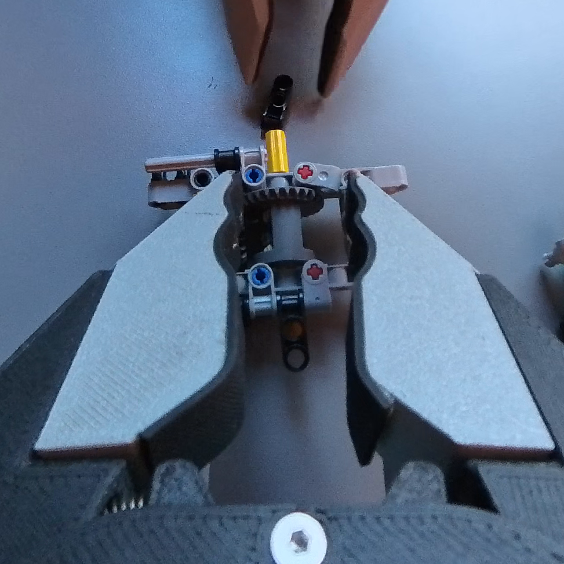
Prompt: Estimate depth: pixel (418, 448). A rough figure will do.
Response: The camera sees pixel (418, 448) at a depth of 3 in.

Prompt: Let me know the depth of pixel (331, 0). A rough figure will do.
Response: The z-distance from the camera to pixel (331, 0) is 8 in.

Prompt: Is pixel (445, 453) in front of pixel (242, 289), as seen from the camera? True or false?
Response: true

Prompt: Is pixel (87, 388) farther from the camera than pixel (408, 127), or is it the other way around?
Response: From the camera's viewpoint, the farther of pixel (87, 388) and pixel (408, 127) is pixel (408, 127).

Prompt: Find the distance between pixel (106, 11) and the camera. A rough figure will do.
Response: Pixel (106, 11) appears at a camera distance of 7 in.

